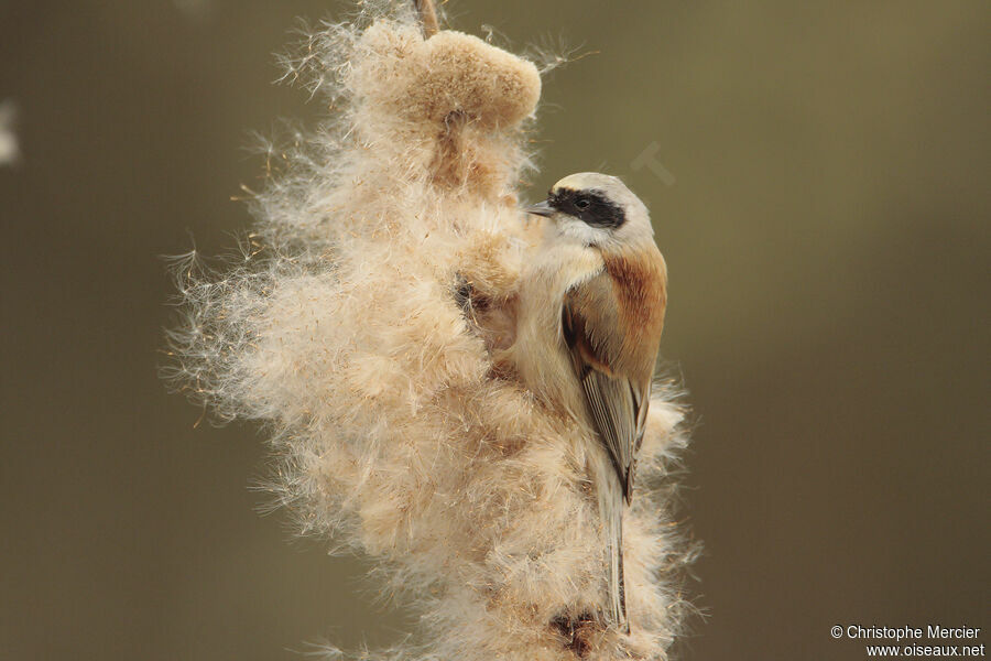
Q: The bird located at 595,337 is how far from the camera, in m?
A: around 0.290 meters
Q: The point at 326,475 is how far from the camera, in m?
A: around 0.307 meters
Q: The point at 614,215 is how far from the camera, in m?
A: around 0.296 meters
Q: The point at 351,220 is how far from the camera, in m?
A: around 0.312 meters
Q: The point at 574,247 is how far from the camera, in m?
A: around 0.292 meters
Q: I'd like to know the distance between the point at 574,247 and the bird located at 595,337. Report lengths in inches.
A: around 0.8 inches
